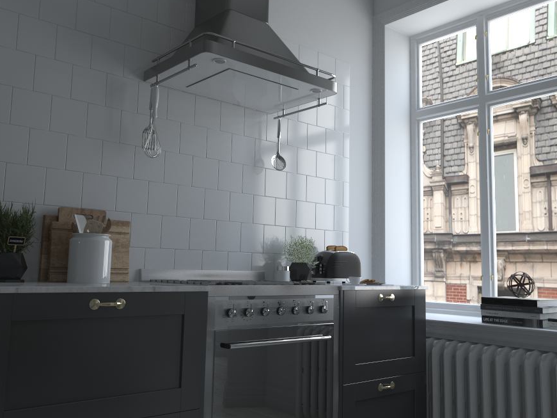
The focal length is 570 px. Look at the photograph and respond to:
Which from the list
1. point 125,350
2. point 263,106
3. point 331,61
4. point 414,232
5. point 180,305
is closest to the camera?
point 125,350

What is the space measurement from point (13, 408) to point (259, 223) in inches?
68.5

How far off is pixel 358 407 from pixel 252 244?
3.41 ft

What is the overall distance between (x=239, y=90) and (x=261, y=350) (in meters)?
1.33

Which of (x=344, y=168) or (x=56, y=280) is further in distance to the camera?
(x=344, y=168)

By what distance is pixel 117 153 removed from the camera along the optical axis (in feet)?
9.03

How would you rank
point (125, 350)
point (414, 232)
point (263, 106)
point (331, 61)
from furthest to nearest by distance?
point (414, 232)
point (331, 61)
point (263, 106)
point (125, 350)

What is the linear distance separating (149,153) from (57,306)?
113 cm

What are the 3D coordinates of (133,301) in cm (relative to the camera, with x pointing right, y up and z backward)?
(-53, -34, -210)

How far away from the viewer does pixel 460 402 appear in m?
3.08

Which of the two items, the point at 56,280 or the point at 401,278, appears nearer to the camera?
the point at 56,280

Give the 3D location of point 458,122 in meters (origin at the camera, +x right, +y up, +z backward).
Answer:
(1.25, 0.60, -3.91)

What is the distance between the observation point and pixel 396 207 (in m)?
4.00

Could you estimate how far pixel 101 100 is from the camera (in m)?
2.72

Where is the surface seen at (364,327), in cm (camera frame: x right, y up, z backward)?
(44, -61, -292)

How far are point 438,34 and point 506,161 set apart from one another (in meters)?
1.10

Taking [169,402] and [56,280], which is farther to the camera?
[56,280]

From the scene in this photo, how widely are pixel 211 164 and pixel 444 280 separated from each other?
1856 millimetres

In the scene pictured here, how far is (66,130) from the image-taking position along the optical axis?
102 inches

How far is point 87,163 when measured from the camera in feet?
8.71

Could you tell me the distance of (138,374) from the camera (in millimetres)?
2103

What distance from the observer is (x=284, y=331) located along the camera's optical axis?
101 inches

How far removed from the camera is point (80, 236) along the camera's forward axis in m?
2.38
